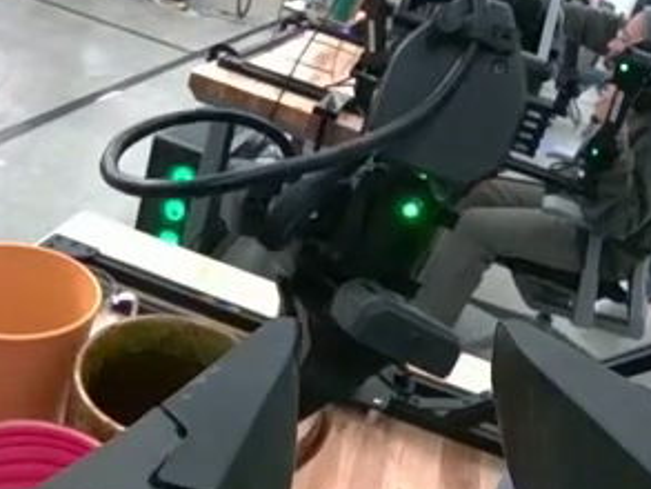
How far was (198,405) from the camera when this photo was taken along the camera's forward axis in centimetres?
7.6

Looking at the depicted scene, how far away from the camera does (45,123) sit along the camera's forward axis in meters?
3.554

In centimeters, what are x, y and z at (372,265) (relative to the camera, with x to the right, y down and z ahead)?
(2.3, 1.0, 36.0)

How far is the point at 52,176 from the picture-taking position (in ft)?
10.132

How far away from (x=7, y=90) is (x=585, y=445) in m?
4.151

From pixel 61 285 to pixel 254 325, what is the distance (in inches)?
19.04

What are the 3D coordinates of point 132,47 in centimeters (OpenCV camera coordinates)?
(-135.1, -138.0, 503.7)

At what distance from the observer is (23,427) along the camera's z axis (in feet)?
1.026

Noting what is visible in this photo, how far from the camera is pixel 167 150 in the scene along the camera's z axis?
2.374 meters

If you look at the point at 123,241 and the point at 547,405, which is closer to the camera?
the point at 547,405

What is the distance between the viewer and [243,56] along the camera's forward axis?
204.7 cm

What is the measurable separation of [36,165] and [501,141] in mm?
3128

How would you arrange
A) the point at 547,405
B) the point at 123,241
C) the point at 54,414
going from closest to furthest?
the point at 547,405
the point at 54,414
the point at 123,241

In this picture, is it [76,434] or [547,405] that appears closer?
[547,405]

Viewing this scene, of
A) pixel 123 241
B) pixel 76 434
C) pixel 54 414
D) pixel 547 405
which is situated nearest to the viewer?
pixel 547 405

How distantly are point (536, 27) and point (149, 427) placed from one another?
34.3 cm

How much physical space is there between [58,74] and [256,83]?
2674 millimetres

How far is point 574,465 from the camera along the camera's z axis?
0.076m

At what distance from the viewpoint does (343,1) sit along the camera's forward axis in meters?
2.334

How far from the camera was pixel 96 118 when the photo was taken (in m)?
3.788

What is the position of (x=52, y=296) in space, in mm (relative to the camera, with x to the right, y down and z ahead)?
(-149, 28, 397)

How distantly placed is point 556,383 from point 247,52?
83.54 inches

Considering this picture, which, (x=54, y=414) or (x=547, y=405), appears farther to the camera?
(x=54, y=414)
